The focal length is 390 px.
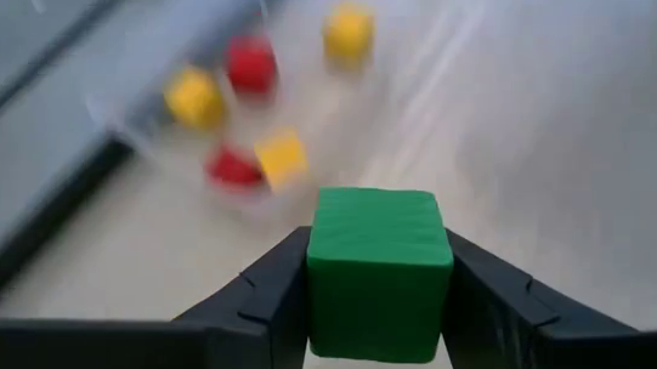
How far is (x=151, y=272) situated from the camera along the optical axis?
25.9 centimetres

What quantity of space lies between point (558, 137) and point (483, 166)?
60 millimetres

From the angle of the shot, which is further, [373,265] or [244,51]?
[244,51]

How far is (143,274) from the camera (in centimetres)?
25.8

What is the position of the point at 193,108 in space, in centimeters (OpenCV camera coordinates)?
(-9.3, -5.2, 26.8)

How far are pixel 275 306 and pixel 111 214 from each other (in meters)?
0.26

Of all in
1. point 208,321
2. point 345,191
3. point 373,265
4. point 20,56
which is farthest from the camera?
point 20,56

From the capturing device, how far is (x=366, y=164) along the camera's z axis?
282mm

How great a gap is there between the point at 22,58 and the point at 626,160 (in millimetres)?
1854

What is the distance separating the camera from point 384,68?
1.031 ft

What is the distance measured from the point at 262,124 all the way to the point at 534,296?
0.830 ft

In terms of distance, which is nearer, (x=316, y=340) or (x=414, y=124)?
(x=316, y=340)

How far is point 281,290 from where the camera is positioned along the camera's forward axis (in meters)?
0.07

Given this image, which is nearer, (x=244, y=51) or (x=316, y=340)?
(x=316, y=340)

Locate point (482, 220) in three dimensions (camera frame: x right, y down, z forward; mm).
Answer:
(102, 24, 262)

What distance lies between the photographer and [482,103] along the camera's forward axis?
0.976ft

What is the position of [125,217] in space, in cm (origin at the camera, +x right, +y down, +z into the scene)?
(-14.3, 2.4, 27.5)

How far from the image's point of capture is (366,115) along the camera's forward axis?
29.8 centimetres

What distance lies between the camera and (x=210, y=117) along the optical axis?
287 mm

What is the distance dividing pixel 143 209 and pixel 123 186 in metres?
0.03

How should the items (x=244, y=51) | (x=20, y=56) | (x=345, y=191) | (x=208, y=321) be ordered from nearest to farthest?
(x=208, y=321) < (x=345, y=191) < (x=244, y=51) < (x=20, y=56)

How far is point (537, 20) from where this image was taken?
327 millimetres

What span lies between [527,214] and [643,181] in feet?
0.28
